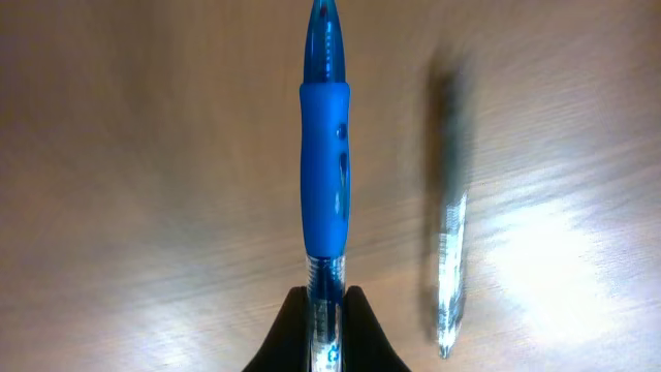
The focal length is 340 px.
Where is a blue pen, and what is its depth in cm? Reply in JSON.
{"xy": [324, 87], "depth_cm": 7.1}
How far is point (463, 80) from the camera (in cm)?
14.5
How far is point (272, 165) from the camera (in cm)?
14.7
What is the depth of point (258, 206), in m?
0.152
